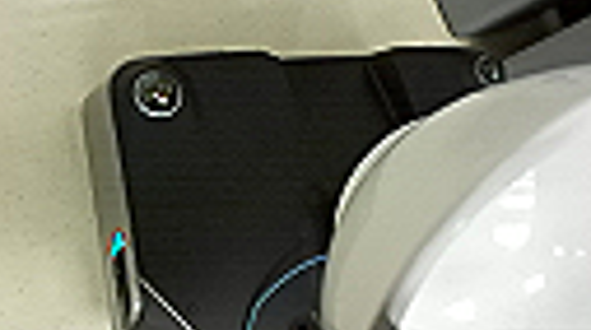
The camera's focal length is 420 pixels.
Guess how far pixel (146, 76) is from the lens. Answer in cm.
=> 46.8
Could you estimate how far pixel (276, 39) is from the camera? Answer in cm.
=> 92.3
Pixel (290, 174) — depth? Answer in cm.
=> 50.2
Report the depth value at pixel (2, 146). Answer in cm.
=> 66.6
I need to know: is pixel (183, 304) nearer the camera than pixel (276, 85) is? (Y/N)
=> Y.
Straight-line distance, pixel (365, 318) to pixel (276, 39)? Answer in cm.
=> 85.4
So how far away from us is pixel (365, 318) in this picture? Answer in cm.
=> 13.6
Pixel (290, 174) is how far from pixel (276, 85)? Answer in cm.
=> 11.9
